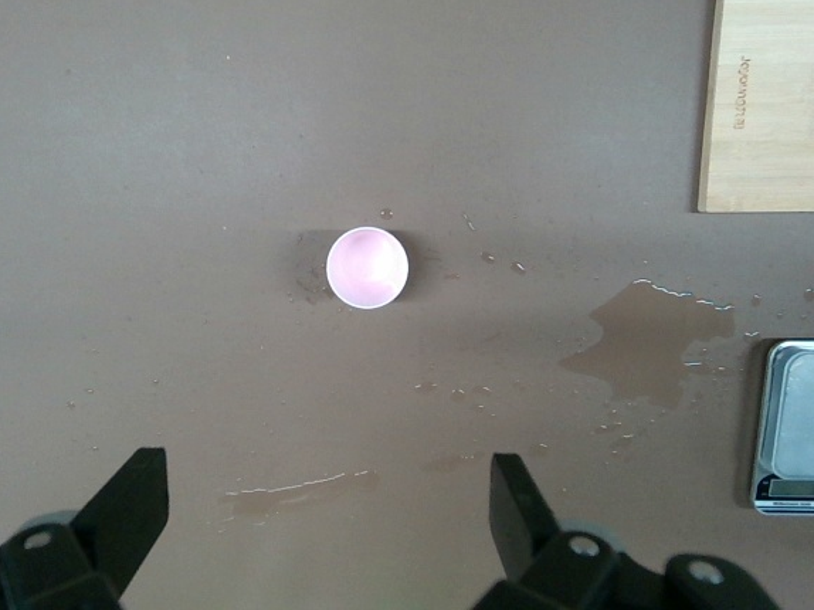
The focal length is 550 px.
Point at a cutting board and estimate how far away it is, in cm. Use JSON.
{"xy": [759, 128], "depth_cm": 55.8}
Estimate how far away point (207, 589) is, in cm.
66.7
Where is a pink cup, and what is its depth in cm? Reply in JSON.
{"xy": [368, 261], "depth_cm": 56.9}
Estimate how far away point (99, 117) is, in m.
0.575
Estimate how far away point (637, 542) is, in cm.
65.0
